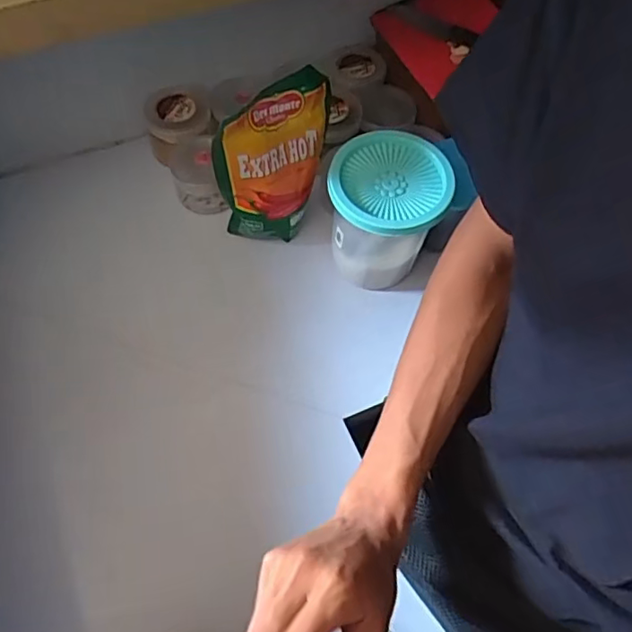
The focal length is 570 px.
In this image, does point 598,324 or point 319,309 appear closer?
point 598,324

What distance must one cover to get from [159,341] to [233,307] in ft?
0.333

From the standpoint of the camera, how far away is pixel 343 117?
0.745 meters

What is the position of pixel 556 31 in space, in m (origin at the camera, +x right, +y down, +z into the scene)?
(0.124, -0.148, 0.292)

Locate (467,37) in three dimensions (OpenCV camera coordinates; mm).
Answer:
(203, -377, 758)

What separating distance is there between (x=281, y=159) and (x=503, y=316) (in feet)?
1.020

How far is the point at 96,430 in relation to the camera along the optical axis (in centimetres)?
68.6

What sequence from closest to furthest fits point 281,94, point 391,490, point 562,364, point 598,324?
point 598,324, point 562,364, point 391,490, point 281,94

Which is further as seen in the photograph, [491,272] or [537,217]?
[491,272]

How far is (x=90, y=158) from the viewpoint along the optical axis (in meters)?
0.794

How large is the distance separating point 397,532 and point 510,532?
0.319ft

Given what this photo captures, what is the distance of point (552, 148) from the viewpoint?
1.033 ft

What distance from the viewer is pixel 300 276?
0.738 metres

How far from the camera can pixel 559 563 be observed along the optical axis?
0.413 metres

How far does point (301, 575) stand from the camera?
1.103 ft

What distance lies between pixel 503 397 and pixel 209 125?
1.758 ft

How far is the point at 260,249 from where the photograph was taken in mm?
739

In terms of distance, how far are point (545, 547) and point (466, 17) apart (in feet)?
2.379

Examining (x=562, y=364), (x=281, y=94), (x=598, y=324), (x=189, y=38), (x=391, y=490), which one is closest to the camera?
(x=598, y=324)

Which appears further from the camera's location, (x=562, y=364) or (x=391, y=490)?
(x=391, y=490)

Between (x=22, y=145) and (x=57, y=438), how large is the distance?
37.5 centimetres

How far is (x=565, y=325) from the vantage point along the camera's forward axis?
361 millimetres

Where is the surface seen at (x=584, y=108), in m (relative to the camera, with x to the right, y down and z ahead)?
(0.134, -0.105, 0.285)
